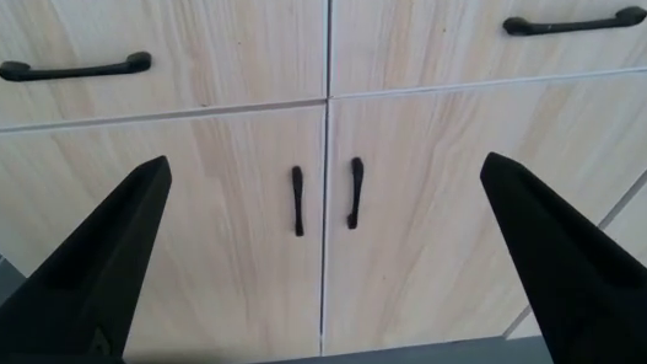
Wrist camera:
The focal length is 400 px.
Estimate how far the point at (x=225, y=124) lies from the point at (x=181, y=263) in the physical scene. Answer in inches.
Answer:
12.9 inches
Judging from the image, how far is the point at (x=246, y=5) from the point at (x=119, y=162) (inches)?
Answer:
9.7 inches
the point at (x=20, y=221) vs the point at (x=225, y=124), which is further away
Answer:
the point at (x=20, y=221)
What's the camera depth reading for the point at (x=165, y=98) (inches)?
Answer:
15.8 inches
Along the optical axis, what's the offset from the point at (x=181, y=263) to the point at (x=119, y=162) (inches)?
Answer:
-8.1 inches
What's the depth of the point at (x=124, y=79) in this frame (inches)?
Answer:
14.7 inches
